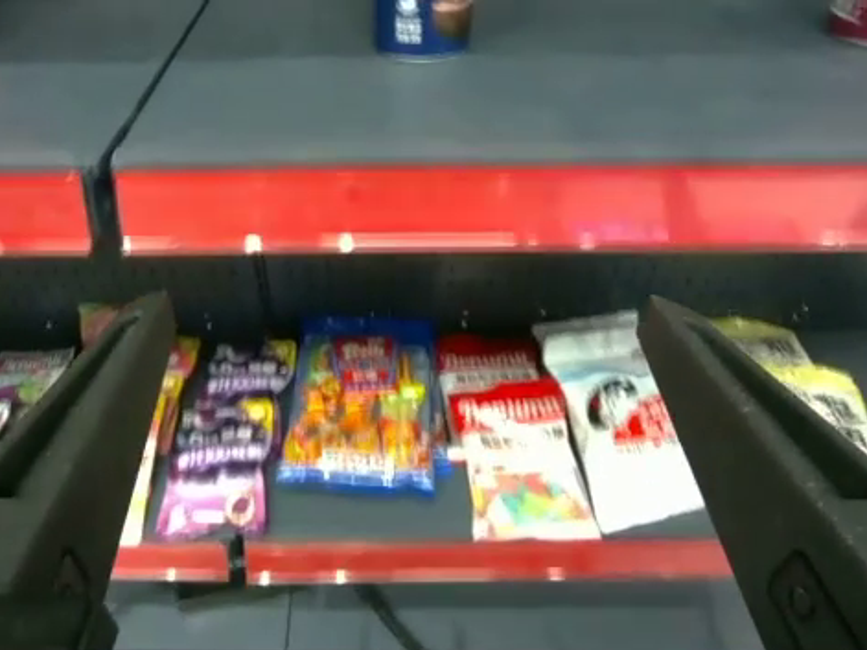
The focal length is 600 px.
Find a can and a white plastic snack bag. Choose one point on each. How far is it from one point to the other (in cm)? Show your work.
Can: at (409, 39), depth ≈ 38.3 cm
White plastic snack bag: at (643, 485), depth ≈ 60.5 cm
Difference in the image plane ≈ 42.2 cm
Depth difference = 60.5 - 38.3 = 22.2 cm
Total distance = √(difference in the image plane² + depth difference²) = √(42.2² + 22.2²) = 47.7 cm
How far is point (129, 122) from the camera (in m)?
0.34
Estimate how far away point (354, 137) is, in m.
0.31
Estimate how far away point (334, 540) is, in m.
0.59
